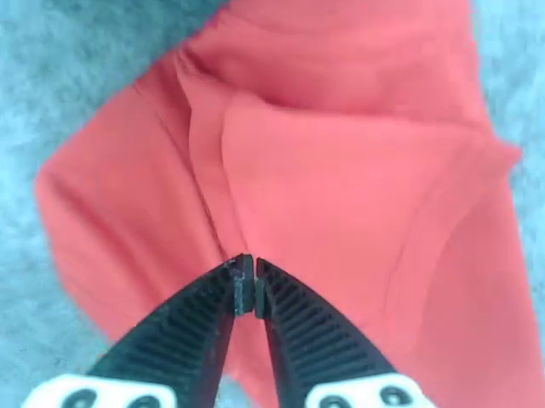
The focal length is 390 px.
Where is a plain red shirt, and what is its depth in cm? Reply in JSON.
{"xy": [341, 170], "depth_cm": 16.6}
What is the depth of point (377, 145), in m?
0.162
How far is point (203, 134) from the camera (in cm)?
15.8
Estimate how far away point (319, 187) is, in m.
0.169
